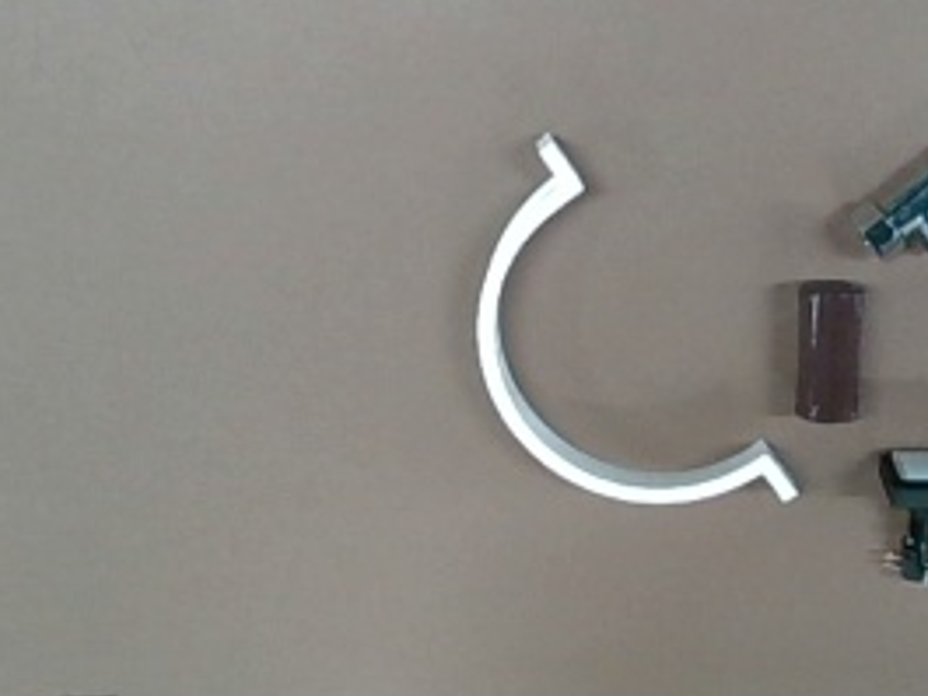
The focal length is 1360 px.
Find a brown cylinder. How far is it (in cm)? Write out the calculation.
Pixel: (828, 393)
Opposite edges: (827, 421), (832, 282)
Size in the image = √((832 − 827)² + (421 − 282)²) = 139 px
Physical size ≈ 6.4 cm
Depth = focal length × physical size / size in the image = 1360 × 6.4 / 139 = 62.6 cm
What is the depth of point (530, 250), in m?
0.622
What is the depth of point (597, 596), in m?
0.656
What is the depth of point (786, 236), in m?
0.621
